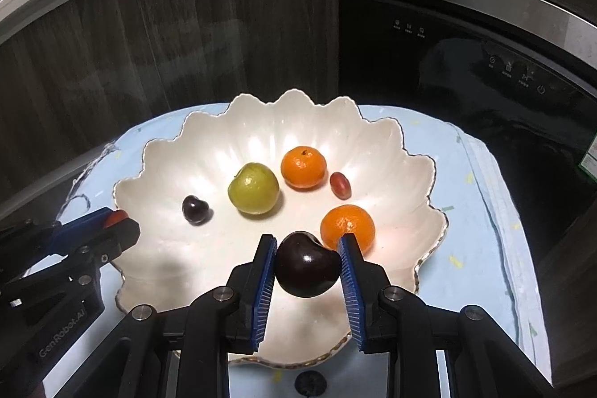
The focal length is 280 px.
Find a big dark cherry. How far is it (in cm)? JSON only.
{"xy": [306, 269], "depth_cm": 9.9}
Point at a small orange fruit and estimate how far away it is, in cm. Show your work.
Position in the image: (304, 165)
Endpoints: (280, 167), (326, 167)
Size in the image = 326 − 280 = 46 px
True size ≈ 4.6 cm
Distance = focal length × true size / size in the image = 280 × 4.6 / 46 = 28.0 cm
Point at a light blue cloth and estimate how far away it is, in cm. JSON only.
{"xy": [482, 265], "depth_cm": 20.3}
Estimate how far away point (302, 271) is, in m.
0.099
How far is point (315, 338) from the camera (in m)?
0.152
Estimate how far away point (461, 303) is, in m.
0.182
